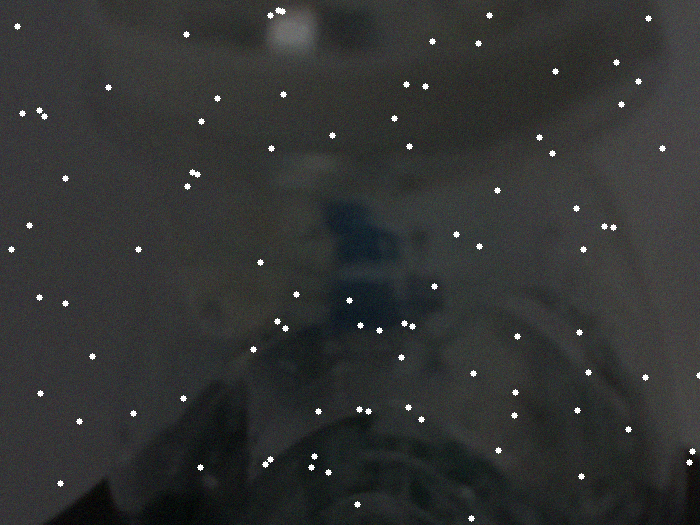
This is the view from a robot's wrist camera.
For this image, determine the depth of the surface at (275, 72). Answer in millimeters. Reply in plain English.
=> Roughly 283 mm.
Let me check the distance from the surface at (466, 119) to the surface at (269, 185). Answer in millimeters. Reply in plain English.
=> Just about 85 mm.
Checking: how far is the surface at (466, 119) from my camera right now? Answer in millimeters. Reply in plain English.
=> Around 269 mm.
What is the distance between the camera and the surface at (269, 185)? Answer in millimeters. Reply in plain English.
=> I'd say 279 mm.
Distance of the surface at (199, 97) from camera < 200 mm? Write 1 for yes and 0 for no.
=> 0
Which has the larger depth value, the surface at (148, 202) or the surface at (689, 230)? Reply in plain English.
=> The more distant is the surface at (148, 202).
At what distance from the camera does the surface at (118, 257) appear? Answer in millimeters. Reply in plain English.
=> It's 259 mm away.
